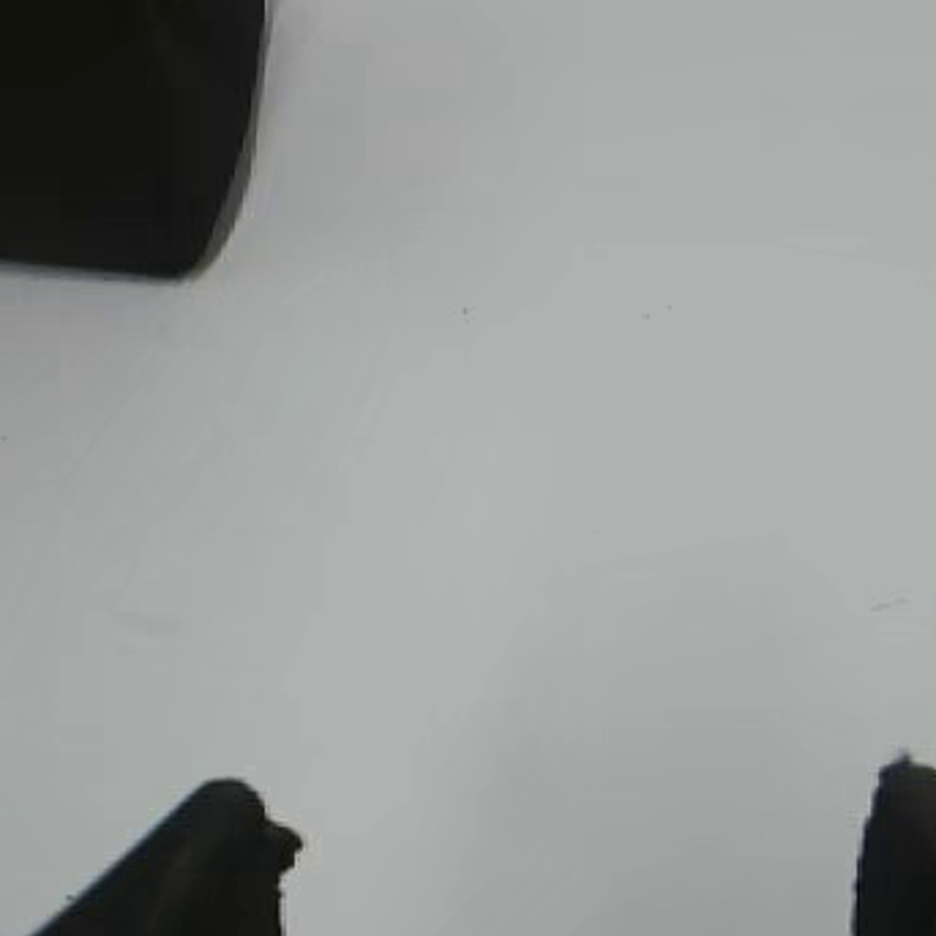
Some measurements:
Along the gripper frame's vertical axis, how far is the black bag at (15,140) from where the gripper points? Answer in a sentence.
The gripper's vertical error to the black bag at (15,140), expressed in its own frame, is 3.3 centimetres up.

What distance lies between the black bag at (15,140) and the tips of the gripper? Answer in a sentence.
Distance from the claw tips to the black bag at (15,140) is estimated at 36.8 centimetres.

